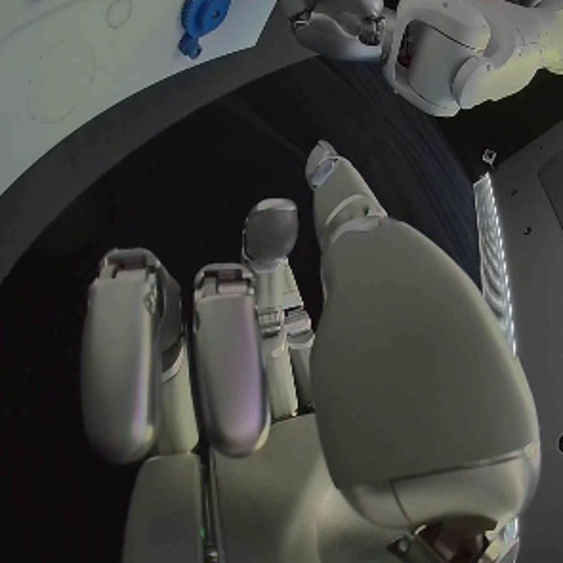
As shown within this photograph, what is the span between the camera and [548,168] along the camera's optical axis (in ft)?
4.599

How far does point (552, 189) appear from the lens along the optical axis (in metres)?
1.296

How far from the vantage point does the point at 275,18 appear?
0.346 meters

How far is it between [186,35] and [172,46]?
0.018m

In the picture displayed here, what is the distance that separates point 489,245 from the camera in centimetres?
170.2

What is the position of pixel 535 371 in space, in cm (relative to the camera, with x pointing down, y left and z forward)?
(45.0, -139.4, 94.9)

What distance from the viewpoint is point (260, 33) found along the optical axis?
0.341m

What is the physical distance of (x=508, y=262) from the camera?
1.450m

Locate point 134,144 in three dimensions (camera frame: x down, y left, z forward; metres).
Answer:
(-0.146, 0.212, 0.316)

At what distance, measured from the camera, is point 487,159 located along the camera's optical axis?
7.155 ft

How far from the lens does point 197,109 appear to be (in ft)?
1.291

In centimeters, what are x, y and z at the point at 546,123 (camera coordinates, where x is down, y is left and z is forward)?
(-136.0, -274.1, 152.6)

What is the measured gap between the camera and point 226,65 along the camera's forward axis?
363mm
